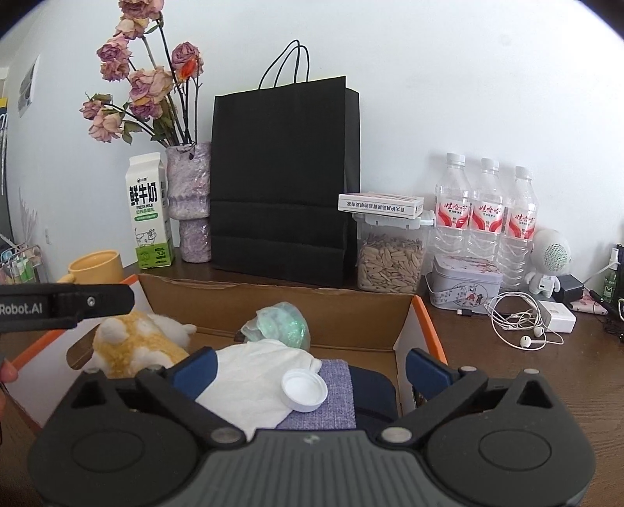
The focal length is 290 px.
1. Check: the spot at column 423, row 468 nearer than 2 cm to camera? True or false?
False
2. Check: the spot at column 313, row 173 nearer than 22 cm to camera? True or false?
False
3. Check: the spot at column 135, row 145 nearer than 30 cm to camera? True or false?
False
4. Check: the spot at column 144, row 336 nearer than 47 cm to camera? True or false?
True
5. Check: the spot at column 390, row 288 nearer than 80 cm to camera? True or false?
True
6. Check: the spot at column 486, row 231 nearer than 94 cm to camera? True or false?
True
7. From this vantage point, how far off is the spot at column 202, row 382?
Approx. 10.8 cm
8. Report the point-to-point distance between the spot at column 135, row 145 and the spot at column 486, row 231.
Approx. 86.8 cm
